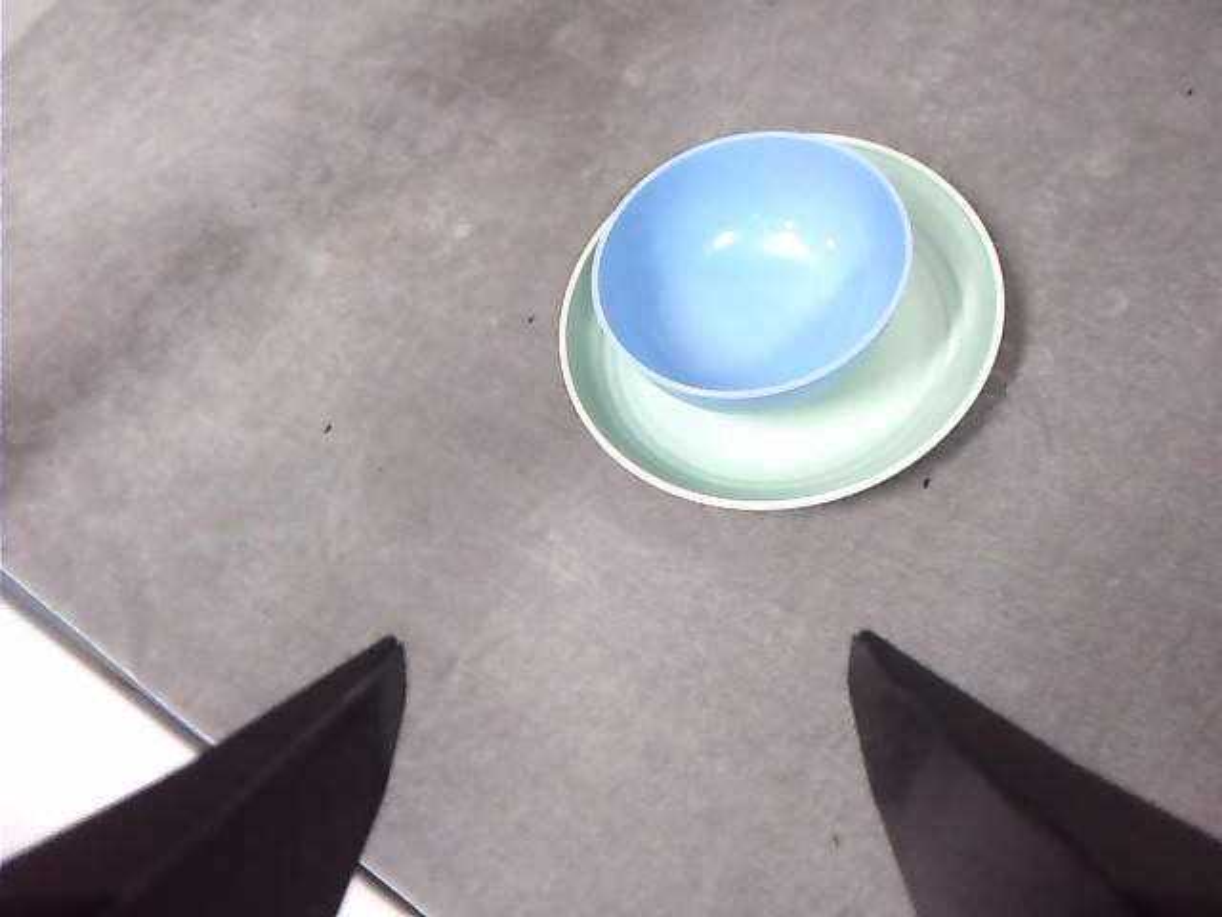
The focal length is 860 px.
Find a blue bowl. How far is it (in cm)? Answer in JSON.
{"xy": [753, 262], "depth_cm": 44.2}
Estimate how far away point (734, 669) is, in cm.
35.8
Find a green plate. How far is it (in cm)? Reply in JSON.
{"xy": [808, 453], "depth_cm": 38.7}
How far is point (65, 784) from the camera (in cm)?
40.8
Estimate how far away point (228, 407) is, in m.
0.481
